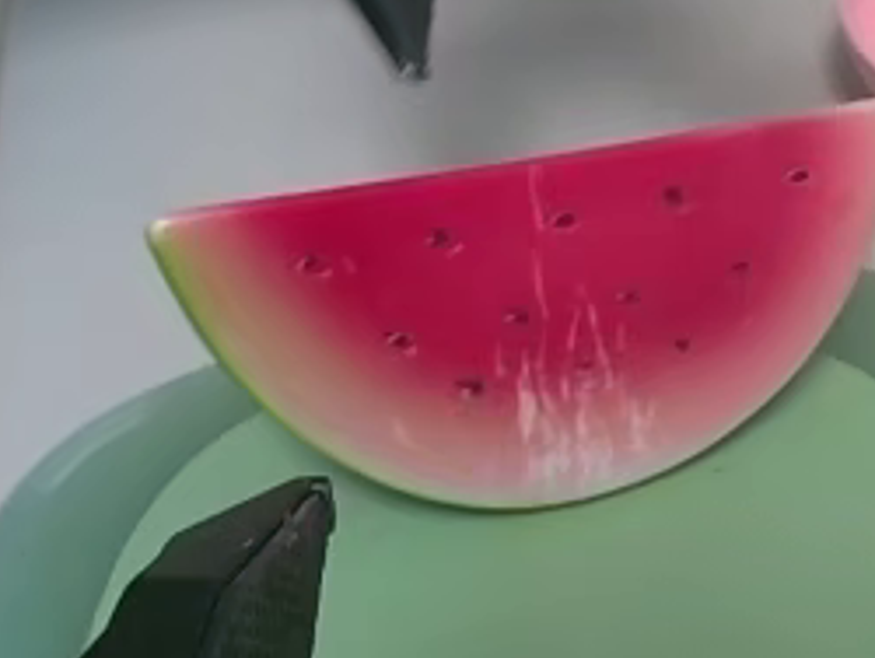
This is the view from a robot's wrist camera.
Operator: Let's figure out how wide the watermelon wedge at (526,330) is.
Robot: 6.3 cm
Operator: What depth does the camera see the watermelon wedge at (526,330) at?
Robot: 25.8 cm
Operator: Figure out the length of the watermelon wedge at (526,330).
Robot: 11.9 cm
